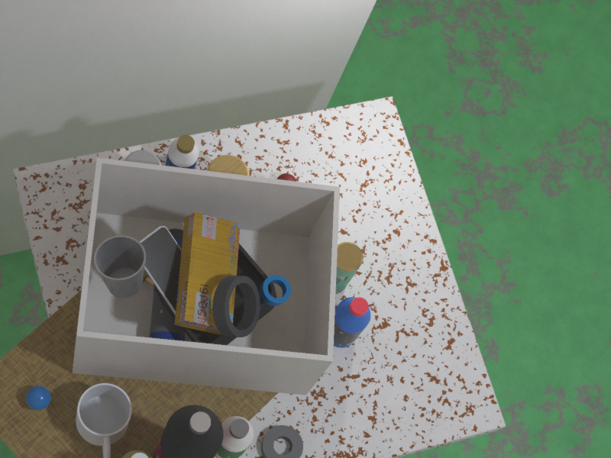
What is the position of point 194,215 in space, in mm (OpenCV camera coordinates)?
(-181, -22, 2165)

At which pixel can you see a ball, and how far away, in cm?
[38, 398], 216.7 cm

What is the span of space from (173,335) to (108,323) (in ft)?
0.412

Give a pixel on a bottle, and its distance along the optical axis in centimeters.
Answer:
(350,320), 223.1 centimeters

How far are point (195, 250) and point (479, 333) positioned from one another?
4.708 ft

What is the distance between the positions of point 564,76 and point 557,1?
244 mm

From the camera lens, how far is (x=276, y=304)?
2177 millimetres

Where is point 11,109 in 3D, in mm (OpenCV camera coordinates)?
(-558, -227, 2529)

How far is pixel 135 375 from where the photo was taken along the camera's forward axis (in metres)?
2.231

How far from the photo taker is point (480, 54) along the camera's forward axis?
3.722 m

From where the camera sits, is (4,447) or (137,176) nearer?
(137,176)

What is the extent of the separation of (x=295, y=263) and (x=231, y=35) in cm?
46.2

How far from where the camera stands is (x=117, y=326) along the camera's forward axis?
7.458 ft

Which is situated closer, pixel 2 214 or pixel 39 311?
pixel 2 214

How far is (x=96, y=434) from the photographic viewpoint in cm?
212.6

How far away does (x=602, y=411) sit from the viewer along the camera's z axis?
340.7 centimetres

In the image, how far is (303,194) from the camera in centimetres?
222.0

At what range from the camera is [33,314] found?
3.213 m

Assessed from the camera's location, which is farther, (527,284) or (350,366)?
(527,284)
